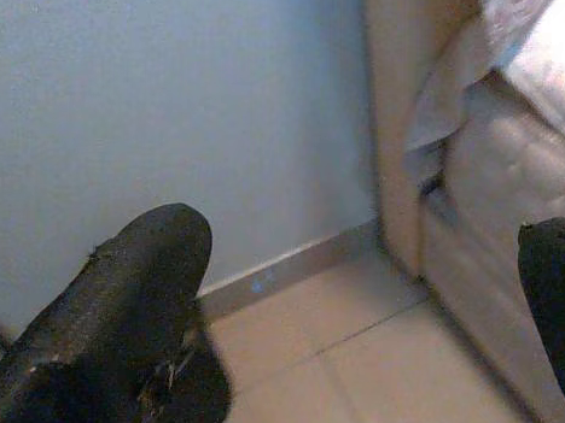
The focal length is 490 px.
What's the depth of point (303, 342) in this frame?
0.945 m, roughly.
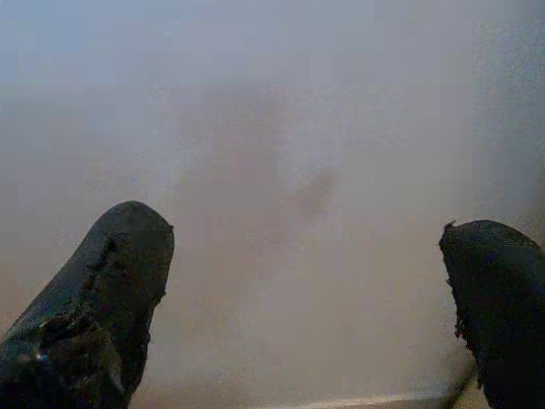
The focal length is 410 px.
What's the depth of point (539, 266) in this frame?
0.074 m, roughly.
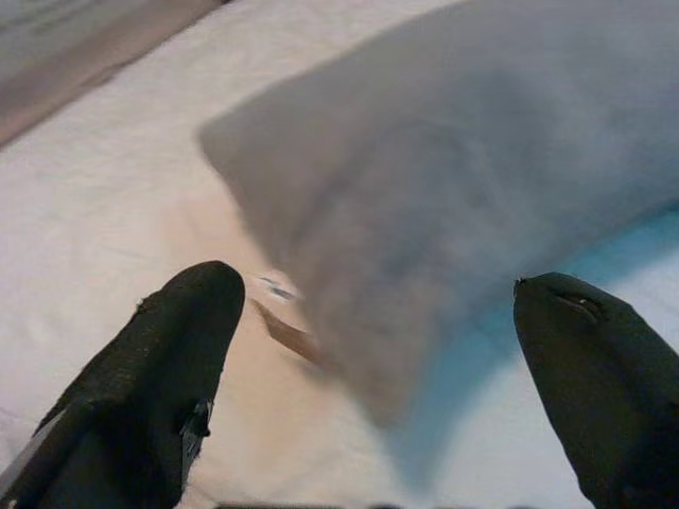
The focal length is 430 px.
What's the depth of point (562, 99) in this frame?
0.240 m, roughly.
